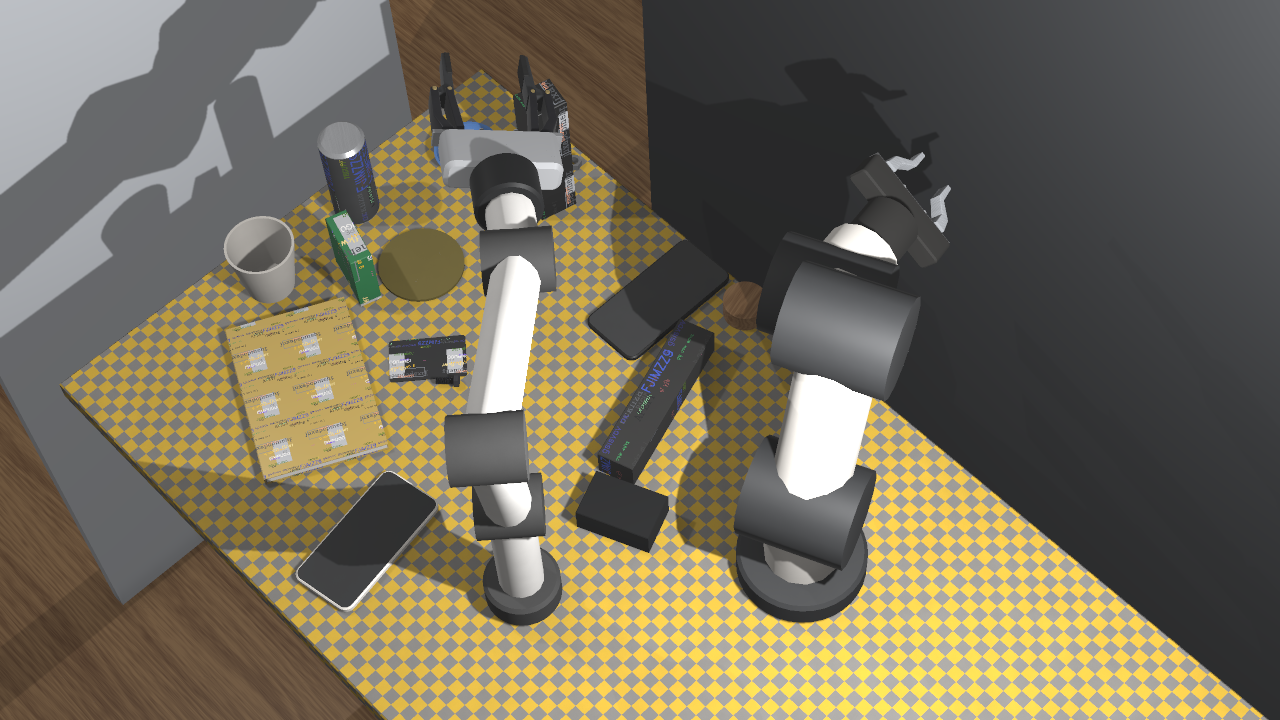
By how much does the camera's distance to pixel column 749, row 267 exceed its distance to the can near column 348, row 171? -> 2.2 feet
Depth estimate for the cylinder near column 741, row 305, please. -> 8.0 feet
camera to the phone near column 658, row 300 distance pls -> 8.1 feet
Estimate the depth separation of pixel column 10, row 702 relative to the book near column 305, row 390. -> 2.5 feet
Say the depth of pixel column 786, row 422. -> 7.0 feet
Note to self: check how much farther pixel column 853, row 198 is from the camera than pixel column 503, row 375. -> 2.8 feet
